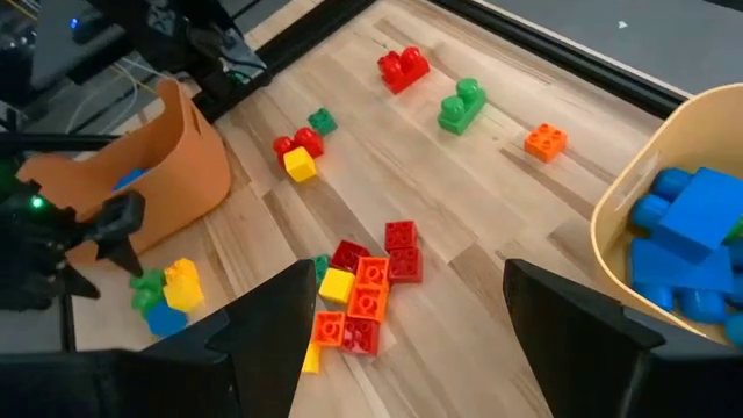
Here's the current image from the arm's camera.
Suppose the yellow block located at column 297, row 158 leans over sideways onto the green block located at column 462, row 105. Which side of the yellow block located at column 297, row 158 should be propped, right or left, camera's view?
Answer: right
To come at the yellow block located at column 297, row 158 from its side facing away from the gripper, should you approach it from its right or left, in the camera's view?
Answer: left
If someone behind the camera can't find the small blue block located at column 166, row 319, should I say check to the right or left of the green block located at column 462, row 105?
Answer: left
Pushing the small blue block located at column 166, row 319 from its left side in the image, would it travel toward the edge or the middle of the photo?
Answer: the middle
